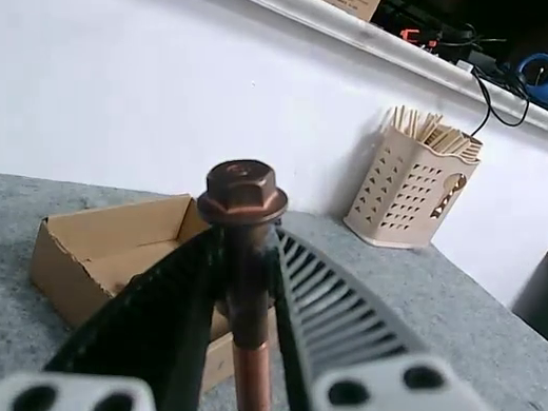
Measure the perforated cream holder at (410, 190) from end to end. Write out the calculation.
Actual size ≈ 14.9 cm
Opposite edges: (385, 246), (431, 150)
Apparent size = √((431 − 385)² + (246 − 150)²) = 106 px
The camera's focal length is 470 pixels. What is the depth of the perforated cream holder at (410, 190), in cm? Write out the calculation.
Distance from the camera = focal length × actual size / apparent size = 470 × 14.9 / 106 = 66.1 cm
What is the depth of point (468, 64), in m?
0.665
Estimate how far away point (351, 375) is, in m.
0.080
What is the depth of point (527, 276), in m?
1.043
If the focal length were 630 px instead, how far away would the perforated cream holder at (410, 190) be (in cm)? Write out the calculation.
Distance from the camera = focal length × actual size / apparent size = 630 × 14.9 / 106 = 88.6 cm
